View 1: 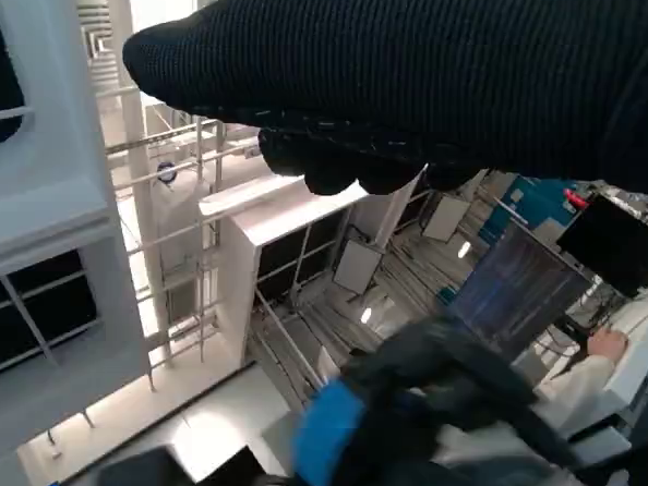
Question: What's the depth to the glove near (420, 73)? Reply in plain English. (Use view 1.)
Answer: 59 mm from the camera.

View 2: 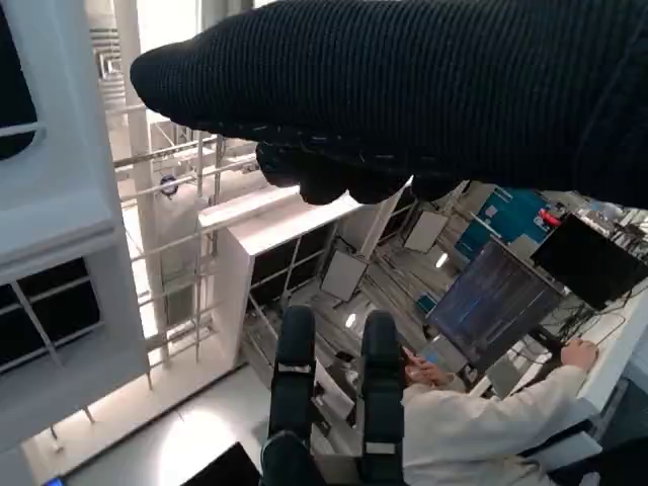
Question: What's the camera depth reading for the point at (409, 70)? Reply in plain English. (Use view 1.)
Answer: 60 mm.

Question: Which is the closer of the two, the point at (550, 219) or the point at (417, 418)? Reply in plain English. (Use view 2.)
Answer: The point at (417, 418) is nearer.

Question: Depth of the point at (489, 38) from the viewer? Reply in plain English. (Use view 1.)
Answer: 55 mm.

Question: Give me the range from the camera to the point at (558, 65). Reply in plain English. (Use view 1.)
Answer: About 52 mm.

